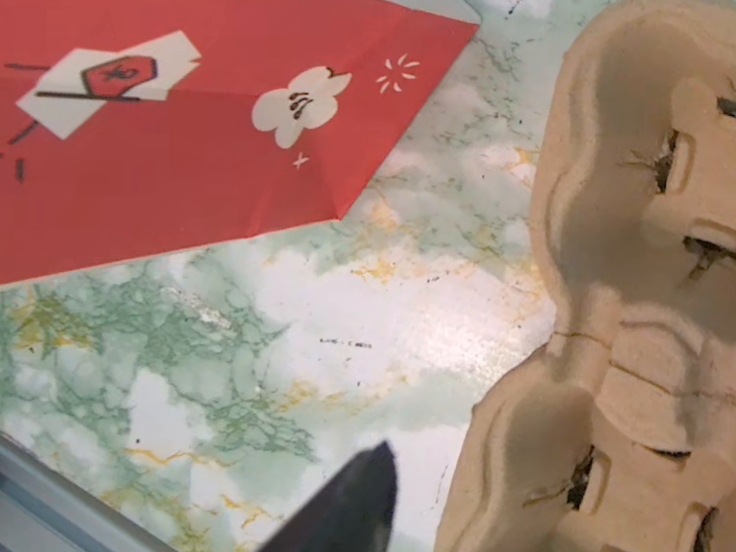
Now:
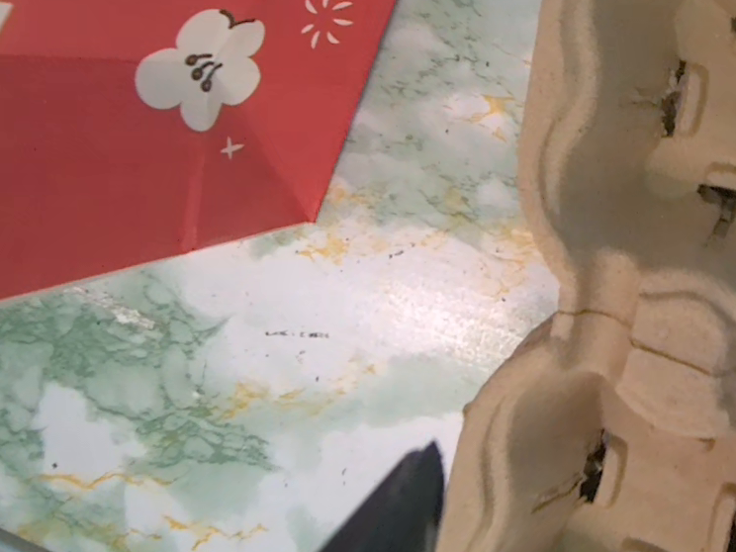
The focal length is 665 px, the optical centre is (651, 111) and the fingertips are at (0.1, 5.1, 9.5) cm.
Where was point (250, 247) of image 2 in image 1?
[314, 264]
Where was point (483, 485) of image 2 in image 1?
[482, 474]
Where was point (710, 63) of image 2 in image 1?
[698, 134]
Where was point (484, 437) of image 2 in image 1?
[486, 433]
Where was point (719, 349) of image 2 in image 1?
[680, 373]
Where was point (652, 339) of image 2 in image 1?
[626, 361]
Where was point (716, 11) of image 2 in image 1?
[705, 91]
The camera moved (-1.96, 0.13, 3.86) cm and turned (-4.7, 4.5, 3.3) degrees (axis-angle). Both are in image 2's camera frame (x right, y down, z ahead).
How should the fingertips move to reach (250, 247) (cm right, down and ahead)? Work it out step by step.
In image 1: (314, 264)
Lens distortion: small, but non-square pixels can throw off triangulation
Depth by eye ≈ 25.7 cm
Right of the camera ≈ -15.6 cm
Down from the camera ≈ 4.9 cm
From the fingertips = (right, down, depth) - fingertips = (-15.6, 4.9, 25.7) - (0.1, 5.1, 9.5) = (-15.7, -0.2, 16.2) cm
Between the fingers? no
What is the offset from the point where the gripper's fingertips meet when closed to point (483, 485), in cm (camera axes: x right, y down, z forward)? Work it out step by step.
In image 1: (482, 474)
Lens distortion: small
Without the rotation = (482, 474) rotated by (4.7, -4.5, -3.3) degrees = (453, 423)
Parallax in y = 423 - 485 = -62 px
Pixels from centre = 423 - 111 = 312 px
Depth = (focal length × move down - pixels from centre × move ahead) / parallax = (665 × 0.13 - 312 × 3.86) / (-62) = (86.45 - 1204.32) / (-62) = -1117.87 / (-62) = 18.0 cm
Right of the camera ≈ -4.6 cm
Down from the camera ≈ 9.5 cm
From the fingertips = (right, down, depth) - fingertips = (-4.6, 9.5, 18.0) - (0.1, 5.1, 9.5) = (-4.7, 4.4, 8.5) cm
Between the fingers? no
